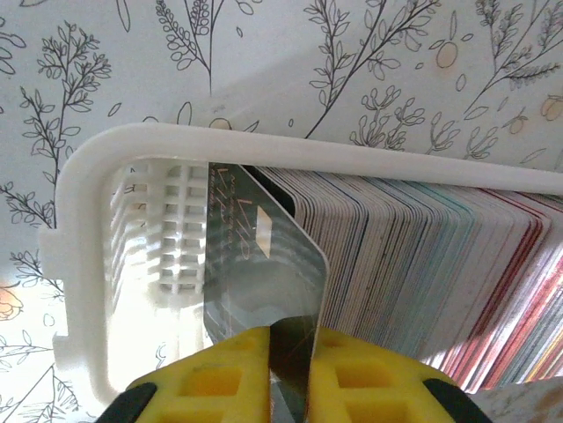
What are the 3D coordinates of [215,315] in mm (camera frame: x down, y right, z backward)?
(42, -28, -137)

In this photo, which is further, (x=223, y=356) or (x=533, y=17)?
(x=533, y=17)

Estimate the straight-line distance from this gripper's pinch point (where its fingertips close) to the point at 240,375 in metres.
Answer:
0.024

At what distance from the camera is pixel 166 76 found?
4.17 inches

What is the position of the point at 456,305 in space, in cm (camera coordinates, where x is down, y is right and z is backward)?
(3.0, 5.5, -10.8)

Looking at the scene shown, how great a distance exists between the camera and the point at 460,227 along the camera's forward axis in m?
0.092

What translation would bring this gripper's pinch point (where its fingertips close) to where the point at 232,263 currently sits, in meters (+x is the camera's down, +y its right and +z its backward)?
(-0.019, -0.018, -0.018)

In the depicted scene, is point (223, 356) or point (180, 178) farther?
point (180, 178)

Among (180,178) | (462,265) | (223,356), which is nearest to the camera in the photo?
(223,356)

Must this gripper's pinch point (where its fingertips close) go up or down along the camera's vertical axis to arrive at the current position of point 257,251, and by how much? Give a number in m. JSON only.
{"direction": "up", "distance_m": 0.025}

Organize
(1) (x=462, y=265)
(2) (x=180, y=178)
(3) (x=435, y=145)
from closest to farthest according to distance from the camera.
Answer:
(1) (x=462, y=265) < (2) (x=180, y=178) < (3) (x=435, y=145)

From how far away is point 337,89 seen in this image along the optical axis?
0.404 feet

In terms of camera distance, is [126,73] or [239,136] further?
[126,73]

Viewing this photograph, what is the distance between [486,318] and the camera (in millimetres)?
117

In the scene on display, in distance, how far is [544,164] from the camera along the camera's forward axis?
171mm

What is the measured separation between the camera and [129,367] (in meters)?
0.158

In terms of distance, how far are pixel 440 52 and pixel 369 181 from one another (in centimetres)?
6.9

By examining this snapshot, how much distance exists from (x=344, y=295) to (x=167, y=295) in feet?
0.284

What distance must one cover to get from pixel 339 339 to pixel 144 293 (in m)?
0.095

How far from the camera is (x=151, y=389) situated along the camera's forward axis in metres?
0.061

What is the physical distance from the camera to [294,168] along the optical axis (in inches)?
3.46

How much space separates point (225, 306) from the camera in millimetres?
123

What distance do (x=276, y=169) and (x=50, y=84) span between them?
0.236 feet

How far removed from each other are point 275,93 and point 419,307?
0.083 meters

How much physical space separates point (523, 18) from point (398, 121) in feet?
0.197

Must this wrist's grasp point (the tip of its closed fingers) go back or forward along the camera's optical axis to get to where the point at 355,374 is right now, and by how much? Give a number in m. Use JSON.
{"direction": "back", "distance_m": 0.021}

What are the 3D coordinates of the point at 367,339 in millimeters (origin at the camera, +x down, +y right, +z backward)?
(38, 25, -103)
